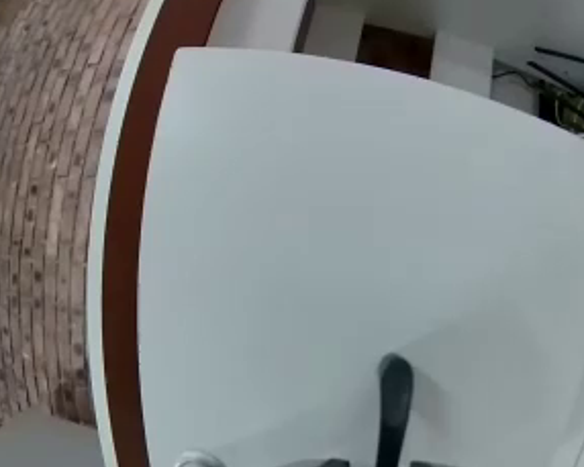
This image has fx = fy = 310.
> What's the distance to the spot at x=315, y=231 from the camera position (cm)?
9.2 cm or so.
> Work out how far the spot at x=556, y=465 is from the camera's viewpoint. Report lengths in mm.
Roughly 187 mm from the viewpoint.
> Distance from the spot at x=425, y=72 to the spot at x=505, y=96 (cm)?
Approximately 22.4 cm.
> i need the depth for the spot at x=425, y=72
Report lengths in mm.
Somewhere near 786 mm.
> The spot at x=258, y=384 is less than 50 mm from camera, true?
no
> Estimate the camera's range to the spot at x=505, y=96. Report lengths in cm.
Around 69.5 cm.
